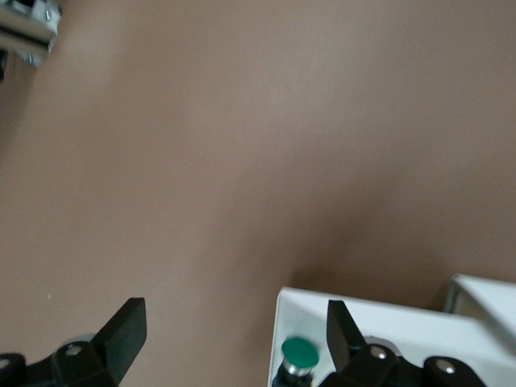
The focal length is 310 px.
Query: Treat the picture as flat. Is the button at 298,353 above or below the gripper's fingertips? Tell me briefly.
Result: In the picture, the button at 298,353 is below the gripper's fingertips.
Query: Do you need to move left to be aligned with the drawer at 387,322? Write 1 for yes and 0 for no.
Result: 0
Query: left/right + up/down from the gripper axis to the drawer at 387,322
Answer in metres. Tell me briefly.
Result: Move 0.131 metres right and 0.074 metres down.
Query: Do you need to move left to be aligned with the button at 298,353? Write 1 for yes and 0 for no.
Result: 0
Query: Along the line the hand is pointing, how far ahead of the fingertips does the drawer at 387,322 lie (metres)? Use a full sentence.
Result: The axial distance from the jaws to the drawer at 387,322 is 0.118 metres.
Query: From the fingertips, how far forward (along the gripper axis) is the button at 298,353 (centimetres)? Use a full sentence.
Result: Looking down the gripper's axis, the fingertips are behind the button at 298,353 by 14.0 centimetres.
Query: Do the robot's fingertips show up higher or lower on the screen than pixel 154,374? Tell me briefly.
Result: The robot's fingertips are higher in the photo.
